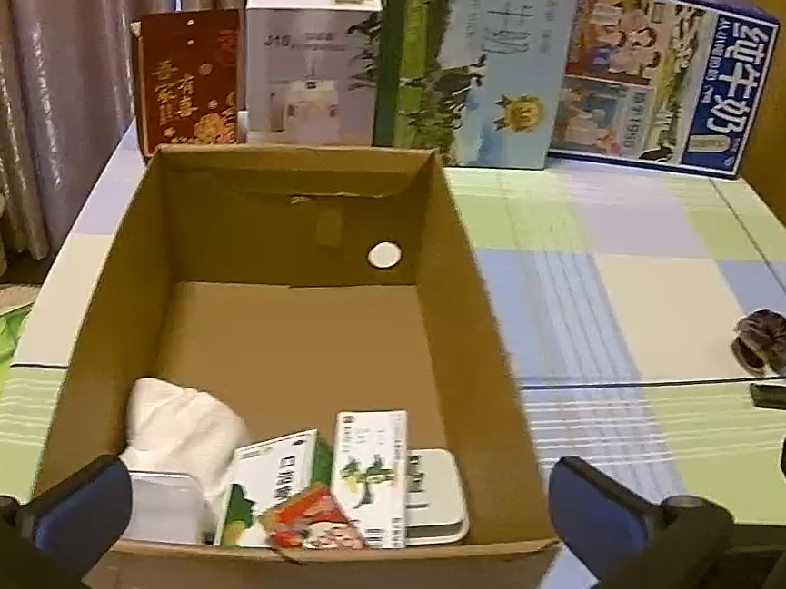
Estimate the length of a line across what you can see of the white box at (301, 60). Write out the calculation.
True span ≈ 13.4 cm
Edges: (241, 58), (374, 63)
Span in the image = √((374 − 241)² + (63 − 58)²) = 133 px
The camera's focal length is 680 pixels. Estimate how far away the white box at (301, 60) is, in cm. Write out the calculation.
Depth = focal length × true span ÷ span in the image = 680 × 13.4 ÷ 133 = 68.5 cm
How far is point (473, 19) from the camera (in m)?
0.636
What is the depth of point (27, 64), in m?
1.503
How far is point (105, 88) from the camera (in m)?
1.603
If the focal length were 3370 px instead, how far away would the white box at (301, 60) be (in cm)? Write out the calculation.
Depth = focal length × true span ÷ span in the image = 3370 × 13.4 ÷ 133 = 339.5 cm
